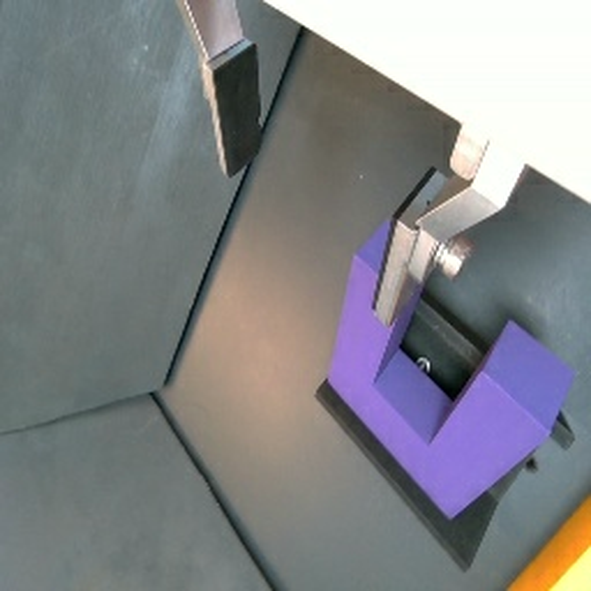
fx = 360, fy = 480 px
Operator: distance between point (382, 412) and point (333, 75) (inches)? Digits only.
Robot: 7.8
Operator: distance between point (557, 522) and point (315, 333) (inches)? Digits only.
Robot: 7.1
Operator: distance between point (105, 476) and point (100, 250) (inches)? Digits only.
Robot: 6.6
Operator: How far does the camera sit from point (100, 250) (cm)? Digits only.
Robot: 32.7
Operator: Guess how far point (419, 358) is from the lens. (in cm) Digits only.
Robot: 24.3
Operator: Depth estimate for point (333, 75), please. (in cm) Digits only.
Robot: 28.5
